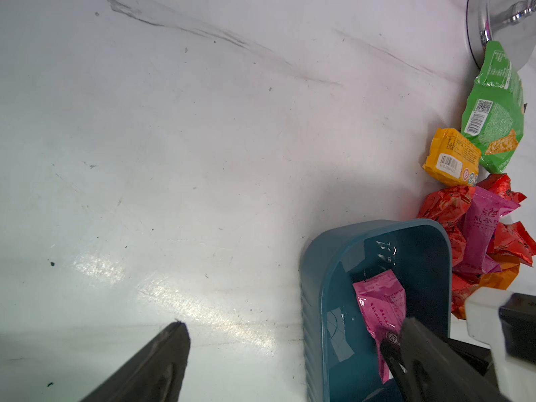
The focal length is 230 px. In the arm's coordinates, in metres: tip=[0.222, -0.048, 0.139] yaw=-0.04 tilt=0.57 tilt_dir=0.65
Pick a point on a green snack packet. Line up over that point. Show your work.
Green snack packet: pixel (494, 113)
Going straight down, the gripper lands at: (222, 245)
Error right in the image ≈ 0.339 m
Error up in the image ≈ 0.131 m
Image right, in the arm's axes = (cos(yaw), sin(yaw)) = (cos(-0.04), sin(-0.04)) = (0.999, -0.040)
Image up, in the arm's axes = (-sin(yaw), cos(yaw)) = (0.040, 0.999)
Move = error right × image right + error up × image up = 0.339 × (0.999, -0.040) + 0.131 × (0.040, 0.999) = (0.344, 0.117) m
Target = tip + move = (0.222, -0.048) + (0.344, 0.117) = (0.566, 0.069) m
Distance to move = √(0.344² + 0.117²) = 0.363 m
Lined up to begin with (within 0.02 m)? 0.363 ≥ 0.02, so no
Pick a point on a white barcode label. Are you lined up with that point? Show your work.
White barcode label: pixel (449, 165)
Going straight down, the gripper lands at: (222, 245)
Error right in the image ≈ 0.273 m
Error up in the image ≈ 0.068 m
Image right, in the arm's axes = (cos(yaw), sin(yaw)) = (cos(-0.04), sin(-0.04)) = (0.999, -0.040)
Image up, in the arm's axes = (-sin(yaw), cos(yaw)) = (0.040, 0.999)
Move = error right × image right + error up × image up = 0.273 × (0.999, -0.040) + 0.068 × (0.040, 0.999) = (0.275, 0.057) m
Target = tip + move = (0.222, -0.048) + (0.275, 0.057) = (0.497, 0.009) m
Distance to move = √(0.275² + 0.057²) = 0.281 m
Lined up (within 0.02 m)? 0.281 ≥ 0.02, so no
